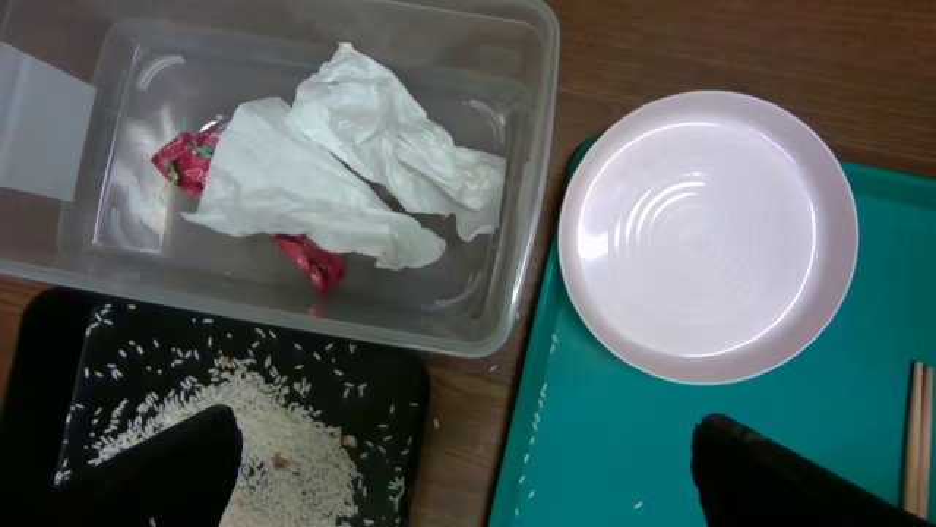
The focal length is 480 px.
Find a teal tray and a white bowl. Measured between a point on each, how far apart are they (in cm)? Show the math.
Teal tray: at (606, 463), depth ~ 32.1 cm
White bowl: at (710, 220), depth ~ 32.2 cm
Offset in the image plane ~ 17.9 cm
Depth offset = 32.2 - 32.1 = 0.1 cm
Straight-line distance = sqrt(offset in the image plane**2 + depth offset**2) = sqrt(17.9**2 + 0.1**2) = 17.9 cm
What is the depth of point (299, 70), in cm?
34.6
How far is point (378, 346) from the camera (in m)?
0.332
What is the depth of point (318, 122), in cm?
30.9
